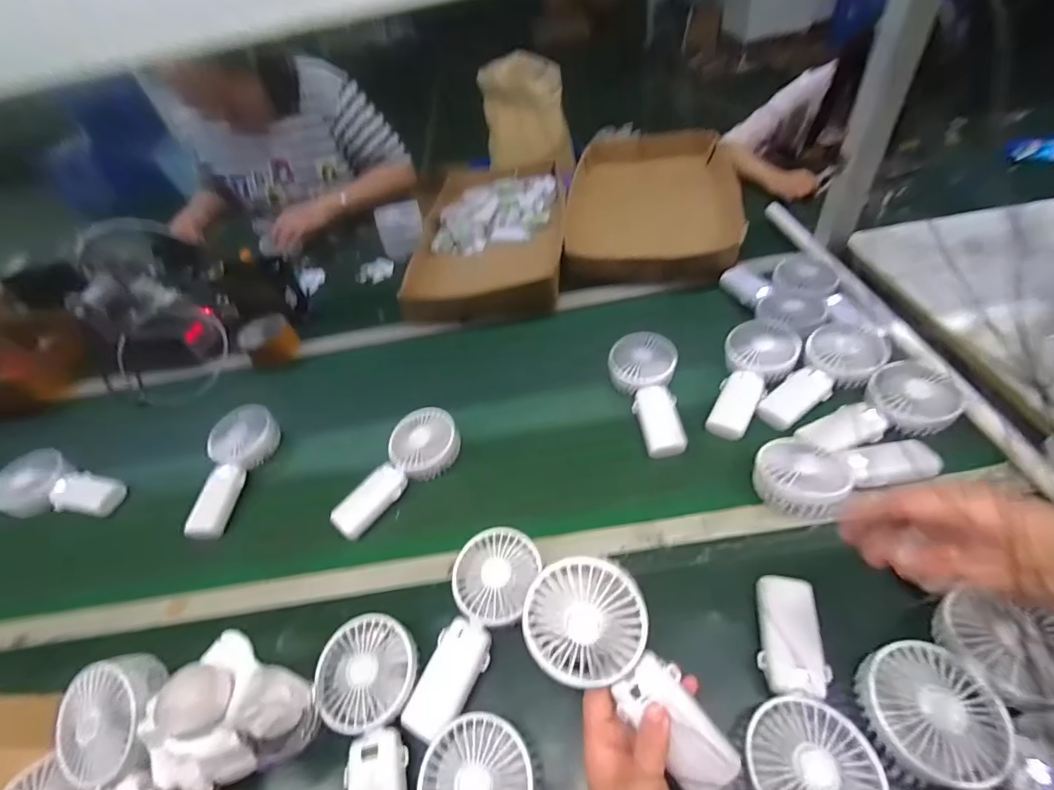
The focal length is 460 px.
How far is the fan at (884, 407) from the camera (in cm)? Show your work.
Opposite edges: (795, 431), (965, 401)
Real size ~ 20.4 cm
Apparent size = sqrt((965 - 795)**2 + (431 - 401)**2) = 173 px
Distance from the camera = focal length * real size / apparent size = 460 * 20.4 / 173 = 54.2 cm
